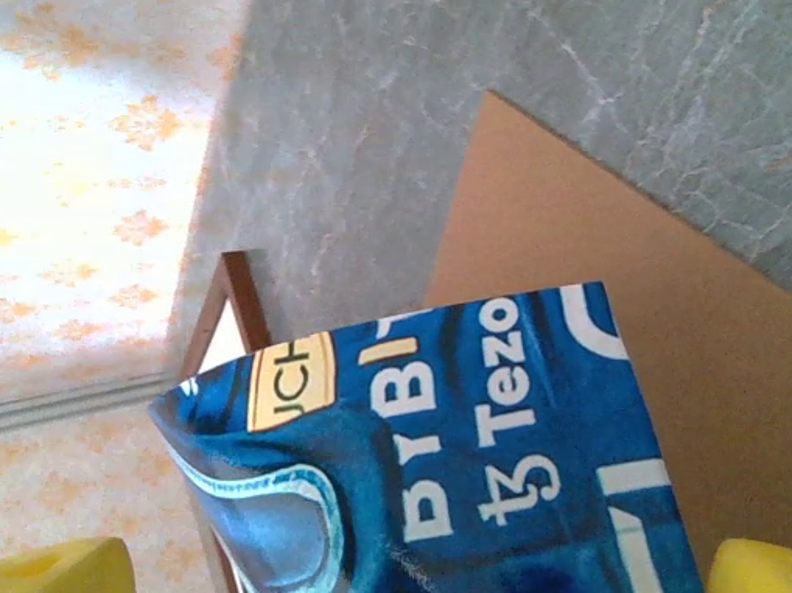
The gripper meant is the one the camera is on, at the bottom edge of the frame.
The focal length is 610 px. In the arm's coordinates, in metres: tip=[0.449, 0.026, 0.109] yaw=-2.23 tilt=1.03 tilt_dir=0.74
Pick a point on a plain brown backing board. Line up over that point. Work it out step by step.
Plain brown backing board: pixel (781, 421)
Where the gripper would land: (438, 561)
Offset right in the picture ≈ 0.006 m
Offset up in the picture ≈ 0.005 m
Picture right, in the arm's axes = (cos(yaw), sin(yaw)) = (cos(-2.23), sin(-2.23)) = (-0.612, -0.790)
Picture up, in the arm's axes = (-sin(yaw), cos(yaw)) = (0.790, -0.612)
Move = offset right × picture right + offset up × picture up = 0.006 × (-0.612, -0.790) + 0.005 × (0.790, -0.612) = (0.000, -0.008) m
Goal = tip + move = (0.449, 0.026) + (0.000, -0.008) = (0.449, 0.018) m
Distance to move = √(0.000² + (-0.008)²) = 0.008 m
Lined up already (within 0.02 m)? 0.008 < 0.02, so yes
